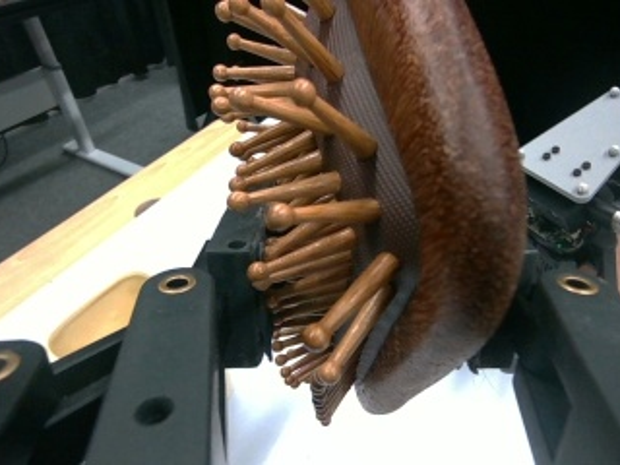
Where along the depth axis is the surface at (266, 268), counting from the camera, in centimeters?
8.3 centimeters from the camera.

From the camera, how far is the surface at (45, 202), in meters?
1.579 meters from the camera.

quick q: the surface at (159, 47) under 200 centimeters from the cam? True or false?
false

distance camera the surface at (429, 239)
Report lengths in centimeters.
That's 6.0 centimeters.

